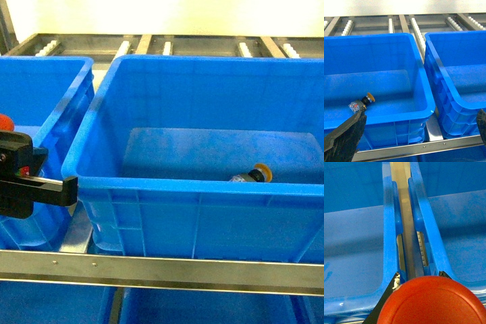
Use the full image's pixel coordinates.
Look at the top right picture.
Q1. Work out how far the gripper fingertips are from the yellow button at (x=366, y=99).
A1. 14.3 inches

